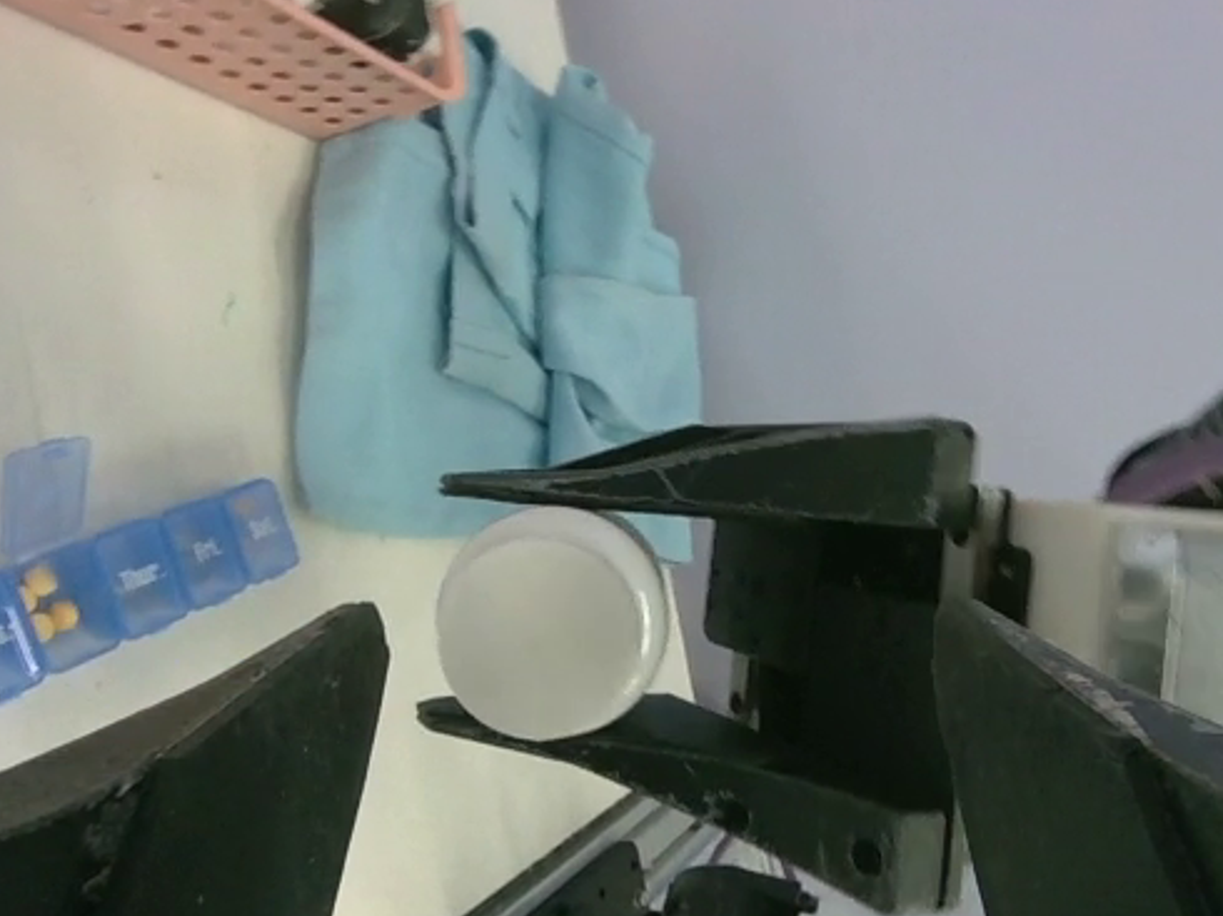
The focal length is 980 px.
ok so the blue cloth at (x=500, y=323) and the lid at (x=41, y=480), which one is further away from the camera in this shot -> the blue cloth
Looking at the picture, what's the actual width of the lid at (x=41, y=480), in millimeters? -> 25 millimeters
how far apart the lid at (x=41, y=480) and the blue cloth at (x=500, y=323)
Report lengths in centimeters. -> 30.6 centimeters
